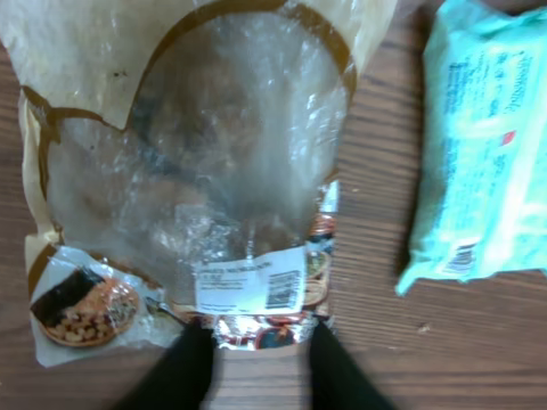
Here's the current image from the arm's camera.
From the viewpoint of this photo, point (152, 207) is 0.138 meters away.
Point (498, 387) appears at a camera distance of 0.241 meters.
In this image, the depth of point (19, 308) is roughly 0.196 meters.
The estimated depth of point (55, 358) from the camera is 0.163 meters.
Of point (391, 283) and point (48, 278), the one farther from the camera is point (391, 283).
